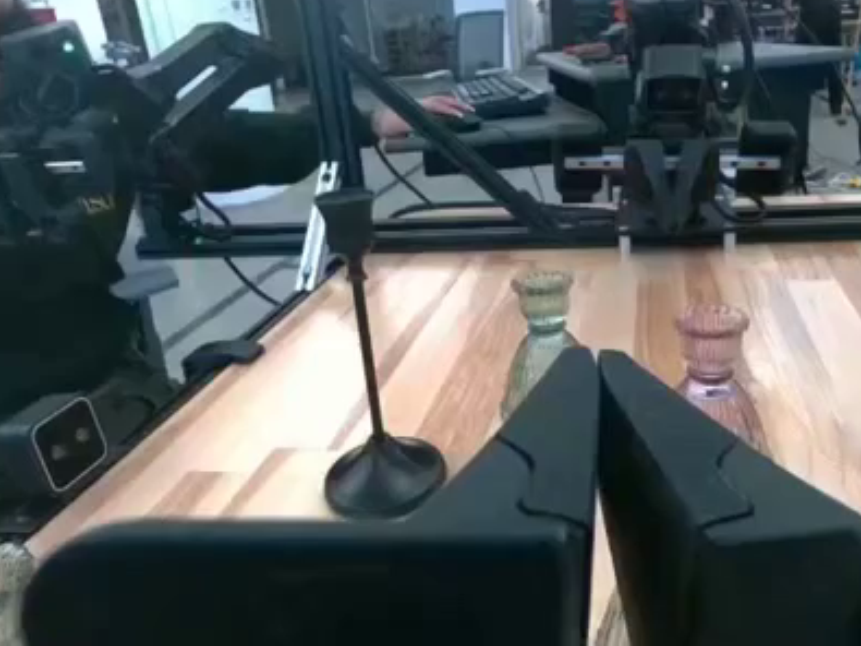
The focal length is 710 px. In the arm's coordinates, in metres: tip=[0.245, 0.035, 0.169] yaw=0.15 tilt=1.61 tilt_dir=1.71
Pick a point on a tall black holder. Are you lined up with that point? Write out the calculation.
Tall black holder: at (384, 479)
Spot straight below the gripper: below the image
Gap right in the image ≈ -0.104 m
Gap up in the image ≈ 0.233 m
Image right, in the arm's axes = (cos(yaw), sin(yaw)) = (cos(0.15), sin(0.15)) = (0.989, 0.149)
Image up, in the arm's axes = (-sin(yaw), cos(yaw)) = (-0.149, 0.989)
Move = gap right × image right + gap up × image up = -0.104 × (0.989, 0.149) + 0.233 × (-0.149, 0.989) = (-0.138, 0.215) m
Target = tip + move = (0.245, 0.035) + (-0.138, 0.215) = (0.107, 0.250) m
Distance to move = √((-0.138)² + 0.215²) = 0.255 m
Lined up (within 0.02 m)? 0.255 ≥ 0.02, so no
